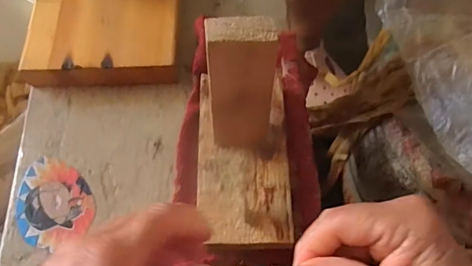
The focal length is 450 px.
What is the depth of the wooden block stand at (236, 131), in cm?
30.6
